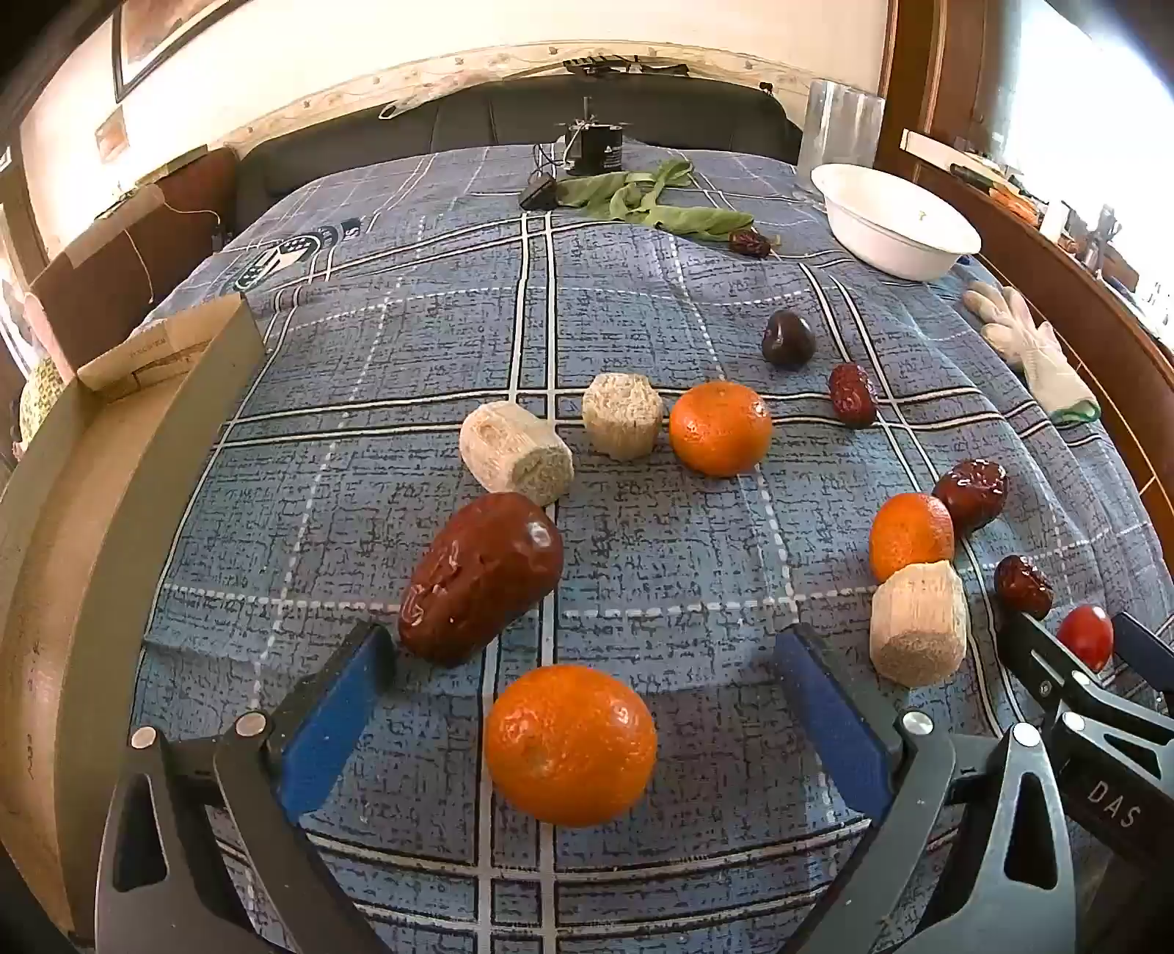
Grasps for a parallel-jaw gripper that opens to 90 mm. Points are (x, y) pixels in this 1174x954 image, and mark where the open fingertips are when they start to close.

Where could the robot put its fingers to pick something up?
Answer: [[809, 396], [884, 407]]

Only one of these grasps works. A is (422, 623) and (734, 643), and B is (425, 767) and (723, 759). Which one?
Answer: B

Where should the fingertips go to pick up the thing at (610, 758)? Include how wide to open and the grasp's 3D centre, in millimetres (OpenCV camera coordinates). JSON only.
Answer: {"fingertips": [[460, 805], [677, 685]], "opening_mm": 58, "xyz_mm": [-3, 57, 90]}

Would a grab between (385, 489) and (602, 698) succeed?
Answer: No

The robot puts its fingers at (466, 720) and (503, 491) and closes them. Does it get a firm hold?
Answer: No

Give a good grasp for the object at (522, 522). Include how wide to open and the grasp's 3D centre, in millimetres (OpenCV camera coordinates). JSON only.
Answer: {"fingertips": [[344, 654], [624, 527]], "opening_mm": 85, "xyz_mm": [-26, 26, 113]}

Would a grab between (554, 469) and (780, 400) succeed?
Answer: No

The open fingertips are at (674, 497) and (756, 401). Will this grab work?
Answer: Yes

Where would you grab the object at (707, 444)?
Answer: [[638, 351], [737, 543]]

